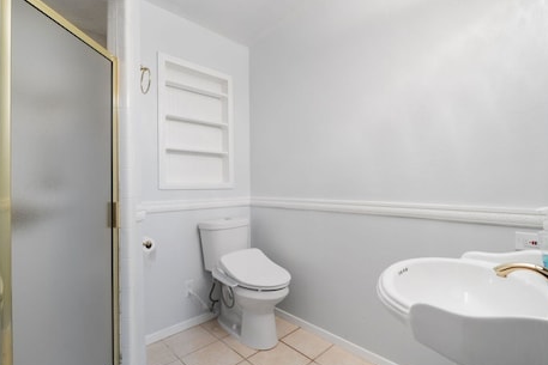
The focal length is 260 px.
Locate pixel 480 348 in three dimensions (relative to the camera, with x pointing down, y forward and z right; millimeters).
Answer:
(314, 488, 391)

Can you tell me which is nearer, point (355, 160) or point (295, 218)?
point (355, 160)

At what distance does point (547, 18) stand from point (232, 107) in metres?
1.85

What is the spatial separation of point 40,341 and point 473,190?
1.76 m

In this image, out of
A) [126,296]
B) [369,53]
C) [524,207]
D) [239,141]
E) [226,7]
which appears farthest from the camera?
[239,141]

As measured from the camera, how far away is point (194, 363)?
1541 mm

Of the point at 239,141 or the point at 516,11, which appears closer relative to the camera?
the point at 516,11

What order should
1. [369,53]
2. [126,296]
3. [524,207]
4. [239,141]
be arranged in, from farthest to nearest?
[239,141], [369,53], [126,296], [524,207]

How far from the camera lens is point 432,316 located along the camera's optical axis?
1.76 ft

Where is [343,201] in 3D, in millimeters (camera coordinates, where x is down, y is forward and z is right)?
(117, 1622, 443)

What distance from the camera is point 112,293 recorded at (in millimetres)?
1227

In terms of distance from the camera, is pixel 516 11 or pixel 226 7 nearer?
pixel 516 11

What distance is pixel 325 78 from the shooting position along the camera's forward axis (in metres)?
1.71

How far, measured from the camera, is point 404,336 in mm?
1380

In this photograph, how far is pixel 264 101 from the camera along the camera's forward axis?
7.04 ft

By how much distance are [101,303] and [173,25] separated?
5.97ft

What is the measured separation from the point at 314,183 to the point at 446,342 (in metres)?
1.31

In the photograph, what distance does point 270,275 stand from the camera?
1703mm

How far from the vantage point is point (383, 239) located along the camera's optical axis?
145cm

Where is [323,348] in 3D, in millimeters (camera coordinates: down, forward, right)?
(1051, 1644, 314)

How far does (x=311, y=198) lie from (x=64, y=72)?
4.76ft

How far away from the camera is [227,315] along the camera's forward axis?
6.27 ft

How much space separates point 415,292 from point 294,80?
158 cm
